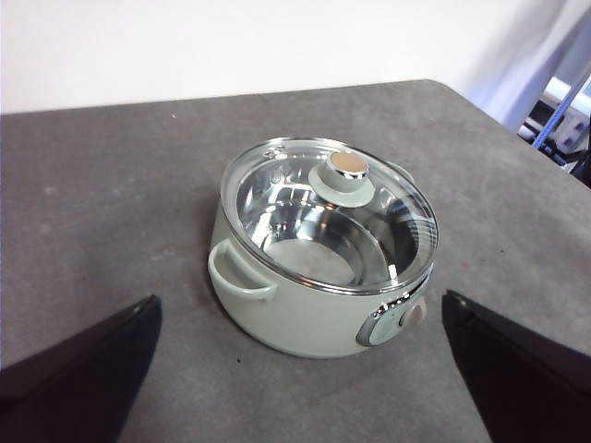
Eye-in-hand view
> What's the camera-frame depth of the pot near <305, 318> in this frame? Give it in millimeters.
~395 mm
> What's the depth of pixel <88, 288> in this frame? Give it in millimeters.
~473 mm
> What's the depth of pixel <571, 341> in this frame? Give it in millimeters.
~570 mm
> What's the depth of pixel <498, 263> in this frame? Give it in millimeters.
~652 mm
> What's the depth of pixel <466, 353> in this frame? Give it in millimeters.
~116 mm
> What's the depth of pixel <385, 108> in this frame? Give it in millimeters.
~949 mm
